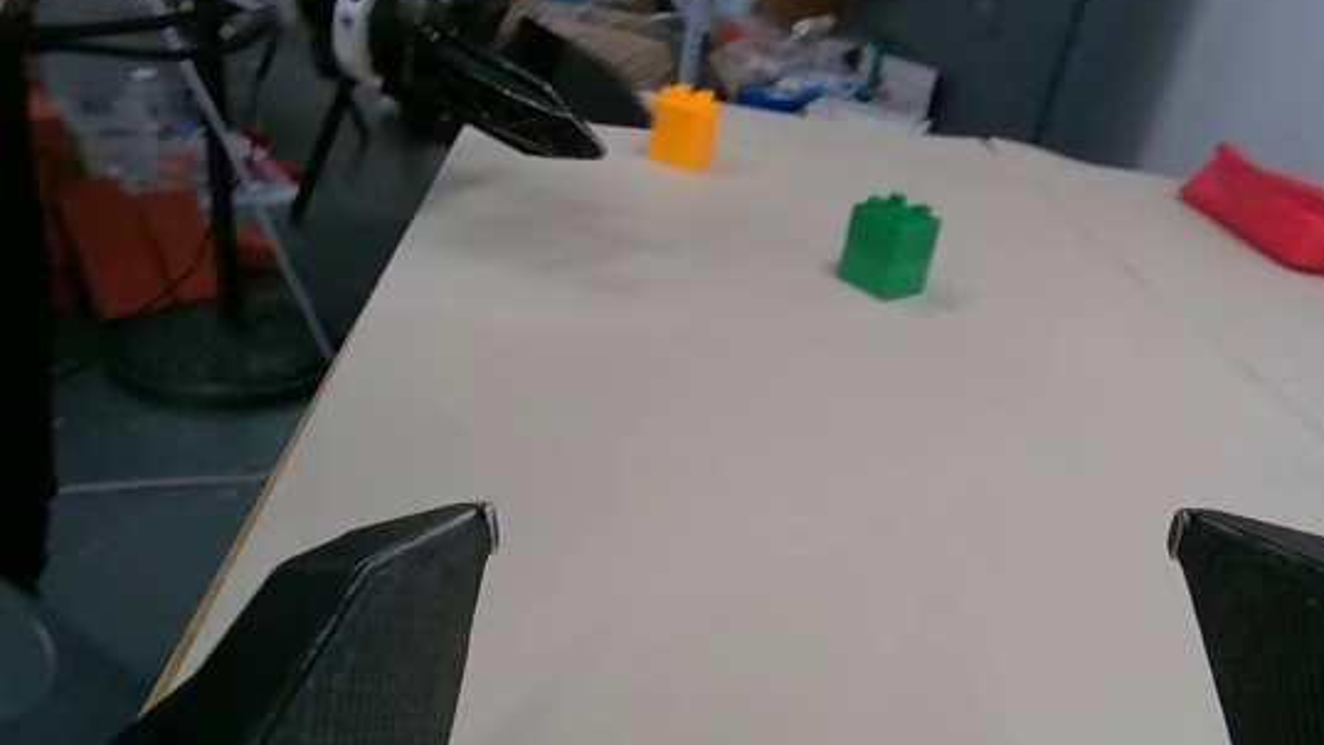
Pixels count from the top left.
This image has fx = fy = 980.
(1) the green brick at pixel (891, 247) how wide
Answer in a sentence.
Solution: The true width of the green brick at pixel (891, 247) is 1.6 inches.
